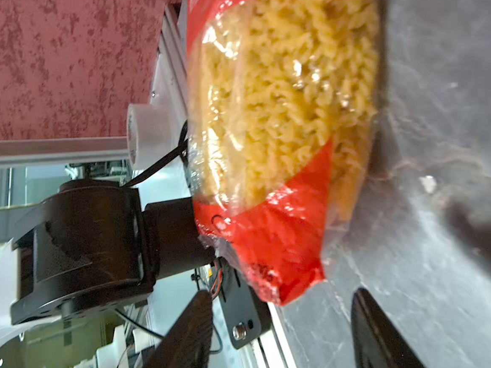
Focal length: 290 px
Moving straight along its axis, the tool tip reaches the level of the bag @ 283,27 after 3 in.
